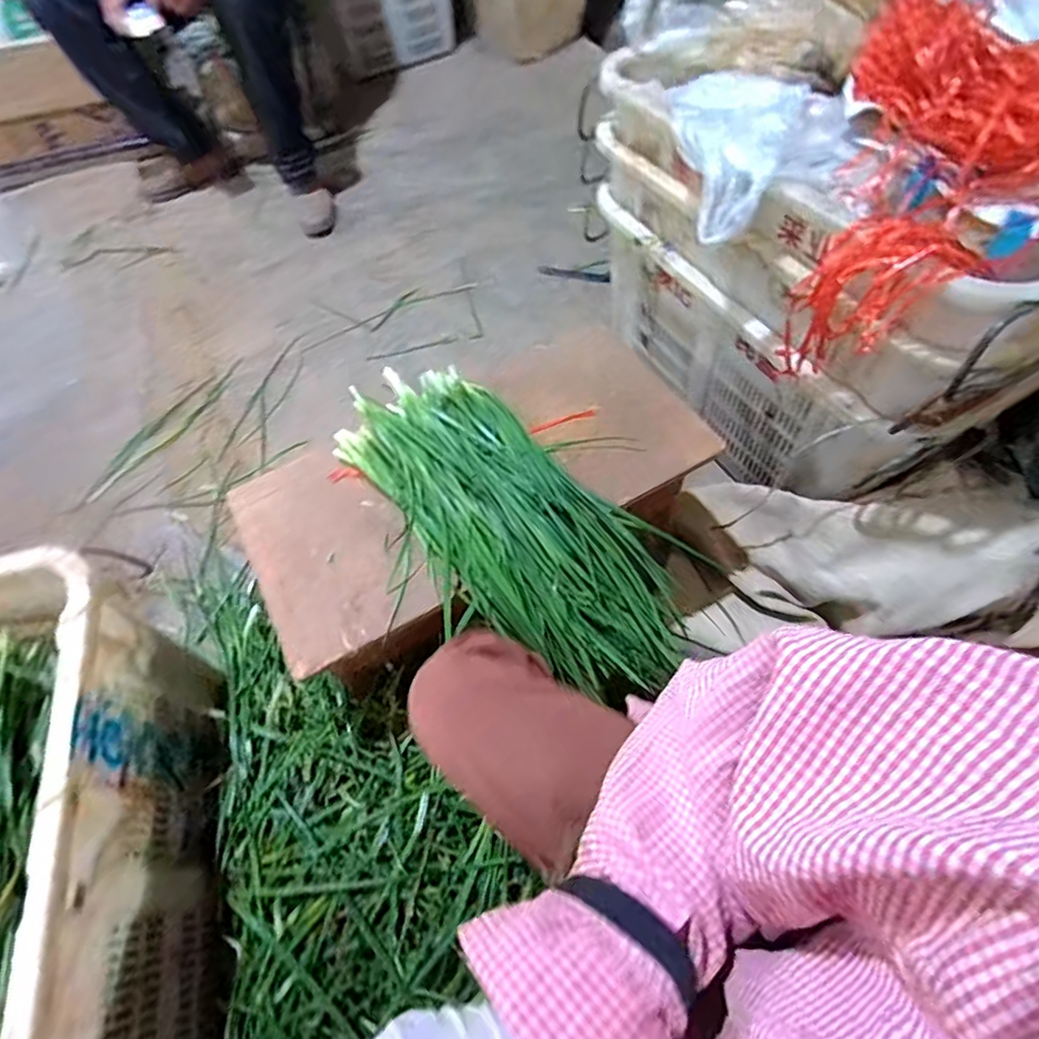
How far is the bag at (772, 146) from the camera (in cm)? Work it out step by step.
Edges: (676, 149), (845, 107)
Actual size: about 20.8 cm
Size in pixels = sqrt((845 - 676)^2 + (149 - 107)^2) = 174 px
Focal length: about 570 px
Distance = focal length * actual size / size in pixels = 570 * 20.8 / 174 = 68.1 cm
